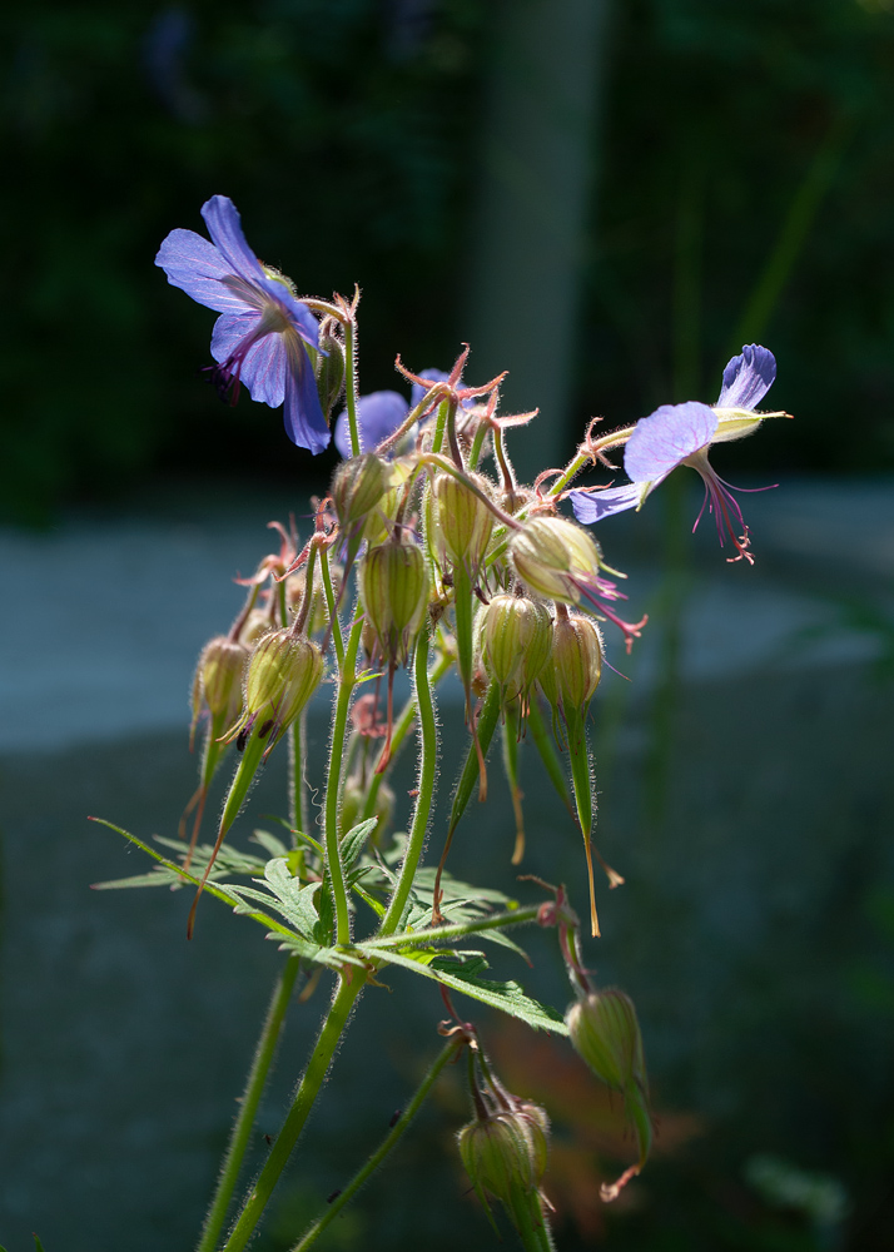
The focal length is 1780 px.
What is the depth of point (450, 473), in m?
0.194
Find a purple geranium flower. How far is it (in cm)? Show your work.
Pixel: (251, 321)
Opposite edges: (203, 205), (321, 451)
Span in the image = √((321 - 203)² + (451 - 205)²) = 273 px
True span ≈ 3.3 cm
Depth = focal length · true span / span in the image = 1780 · 3.3 / 273 = 21.5 cm
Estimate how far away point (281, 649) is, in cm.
21.0
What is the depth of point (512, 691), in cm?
20.2
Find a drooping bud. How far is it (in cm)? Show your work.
Pixel: (615, 1062)
Opposite edges: (597, 992), (640, 1169)
Span in the image = √((640 - 597)² + (1169 - 992)²) = 182 px
True span ≈ 2.1 cm
Depth = focal length · true span / span in the image = 1780 · 2.1 / 182 = 20.5 cm
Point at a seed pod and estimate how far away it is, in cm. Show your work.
Pixel: (395, 596)
Opposite edges: (395, 538), (395, 664)
Span in the image = 664 - 538 = 126 px
True span ≈ 1.4 cm
Depth = focal length · true span / span in the image = 1780 · 1.4 / 126 = 19.8 cm
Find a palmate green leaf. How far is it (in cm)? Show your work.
Pixel: (247, 908)
Opposite edges: (94, 818), (362, 965)
Span in the image = √((362 - 94)² + (965 - 818)²) = 306 px
True span ≈ 3.6 cm
Depth = focal length · true span / span in the image = 1780 · 3.6 / 306 = 20.9 cm
